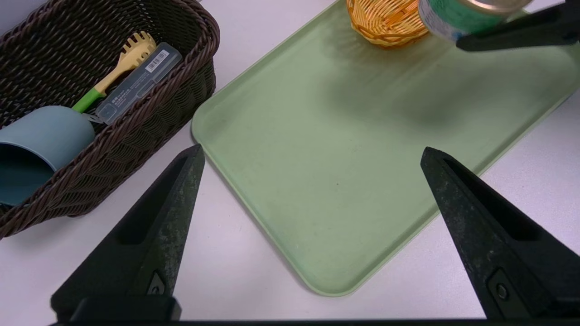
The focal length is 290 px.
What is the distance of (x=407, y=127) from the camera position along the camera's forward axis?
12.51 inches

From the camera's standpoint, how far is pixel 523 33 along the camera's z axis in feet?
0.609

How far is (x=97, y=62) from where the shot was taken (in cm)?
37.8

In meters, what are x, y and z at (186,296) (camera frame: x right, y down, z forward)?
(-0.106, 0.135, 0.299)

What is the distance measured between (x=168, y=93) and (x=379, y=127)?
0.219 meters

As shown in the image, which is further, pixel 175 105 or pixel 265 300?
pixel 175 105

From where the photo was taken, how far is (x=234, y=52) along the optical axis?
396mm

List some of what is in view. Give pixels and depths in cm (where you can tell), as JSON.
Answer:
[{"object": "blue cup", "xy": [41, 136], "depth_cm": 27.0}, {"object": "clear case", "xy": [138, 86]}, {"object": "yellow fork", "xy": [123, 64], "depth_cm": 37.8}]

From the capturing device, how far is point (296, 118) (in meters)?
0.343

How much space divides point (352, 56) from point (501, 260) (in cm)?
32.6

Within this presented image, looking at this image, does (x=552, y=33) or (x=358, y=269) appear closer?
(x=552, y=33)

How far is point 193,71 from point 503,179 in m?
0.319

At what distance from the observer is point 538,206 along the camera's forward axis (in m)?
0.271

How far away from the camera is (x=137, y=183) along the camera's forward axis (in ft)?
1.159

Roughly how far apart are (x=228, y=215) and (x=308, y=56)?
219 millimetres

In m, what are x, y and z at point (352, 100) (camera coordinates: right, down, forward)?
(0.073, -0.075, 0.339)

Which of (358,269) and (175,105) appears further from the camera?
(175,105)

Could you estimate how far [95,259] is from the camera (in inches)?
2.70
